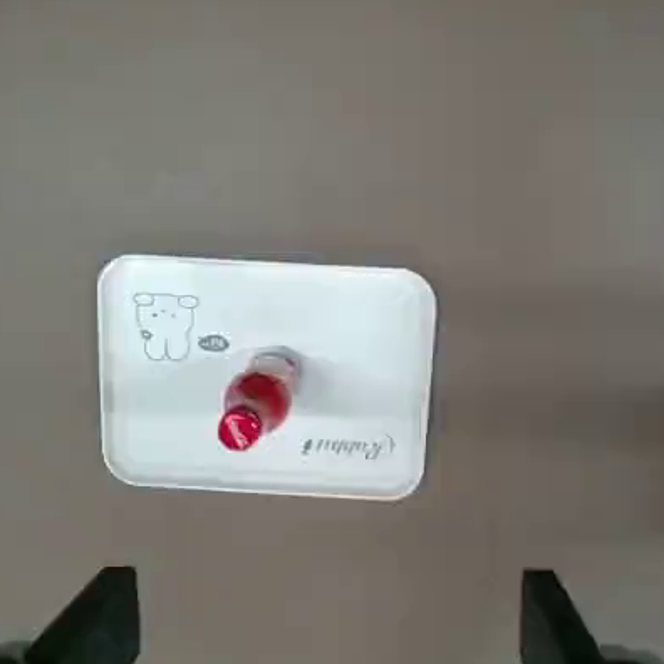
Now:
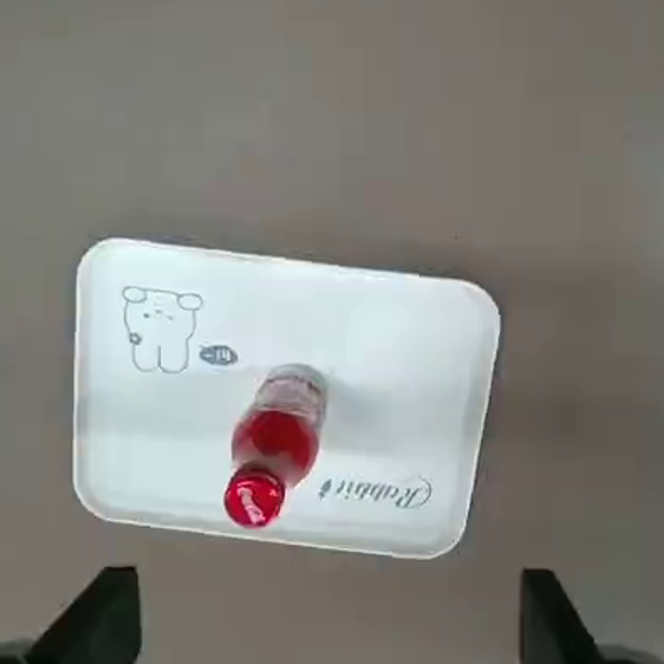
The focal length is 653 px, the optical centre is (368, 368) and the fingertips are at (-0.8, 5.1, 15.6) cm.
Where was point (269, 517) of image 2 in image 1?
[251, 442]
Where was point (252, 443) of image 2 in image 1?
[238, 393]
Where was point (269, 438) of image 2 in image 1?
[250, 388]
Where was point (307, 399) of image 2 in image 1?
[285, 369]
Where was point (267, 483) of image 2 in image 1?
[249, 418]
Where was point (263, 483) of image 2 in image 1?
[246, 417]
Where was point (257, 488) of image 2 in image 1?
[241, 420]
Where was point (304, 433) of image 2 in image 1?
[279, 389]
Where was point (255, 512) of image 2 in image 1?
[241, 438]
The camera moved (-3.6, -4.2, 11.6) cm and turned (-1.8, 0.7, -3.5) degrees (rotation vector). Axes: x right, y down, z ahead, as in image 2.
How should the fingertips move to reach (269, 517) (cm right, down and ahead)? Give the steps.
Same point in image 1: (251, 442)
Lens distortion: small
Without the rotation = (251, 442) rotated by (1.8, -0.7, 3.5) degrees = (239, 414)
Disparity in y = 414 - 517 = -103 px
Pixels from centre = 414 - 368 = 46 px
Depth = (focal length · move down - pixels from centre · move ahead) / disparity = (653 · (-4.2) - 46 · 11.6) / (-103) = (-2742.6 - 533.6) / (-103) = -3276.2 / (-103) = 31.8 cm
Right of the camera = (x - centre x) · depth / focal length = (269 - 368) · 31.8 / 653 = -4.8 cm
Down from the camera = (y - centre y) · depth / focal length = (517 - 368) · 31.8 / 653 = 7.3 cm
From the fingertips = (right, down, depth) - fingertips = (-4.8, 7.3, 31.8) - (-0.8, 5.1, 15.6) = (-4.0, 2.2, 16.2) cm
Between the fingers? no
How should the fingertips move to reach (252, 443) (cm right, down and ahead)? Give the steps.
Same point in image 1: (238, 393)
Lens distortion: small
Without the rotation = (238, 393) rotated by (1.8, -0.7, 3.5) degrees = (229, 364)
Disparity in y = 364 - 443 = -79 px
Pixels from centre = 364 - 368 = -4 px
Depth = (focal length · move down - pixels from centre · move ahead) / disparity = (653 · (-4.2) - (-4) · 11.6) / (-79) = (-2742.6 - (-46.4)) / (-79) = -2696.2 / (-79) = 34.1 cm
Right of the camera = (x - centre x) · depth / focal length = (252 - 368) · 34.1 / 653 = -6.1 cm
Down from the camera = (y - centre y) · depth / focal length = (443 - 368) · 34.1 / 653 = 3.9 cm
From the fingertips = (right, down, depth) - fingertips = (-6.1, 3.9, 34.1) - (-0.8, 5.1, 15.6) = (-5.3, -1.2, 18.5) cm
Between the fingers? no
